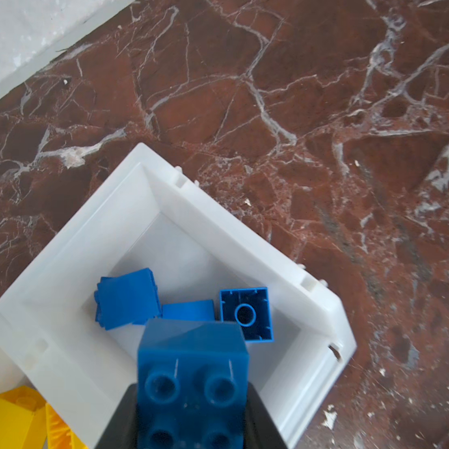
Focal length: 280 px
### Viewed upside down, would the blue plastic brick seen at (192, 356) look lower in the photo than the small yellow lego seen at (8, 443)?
Yes

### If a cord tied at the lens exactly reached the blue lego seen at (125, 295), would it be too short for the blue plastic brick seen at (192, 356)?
No

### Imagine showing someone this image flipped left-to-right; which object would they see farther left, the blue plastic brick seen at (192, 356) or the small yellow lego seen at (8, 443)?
The blue plastic brick

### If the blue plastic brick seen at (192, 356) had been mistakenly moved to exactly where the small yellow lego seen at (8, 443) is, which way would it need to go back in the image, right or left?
Right

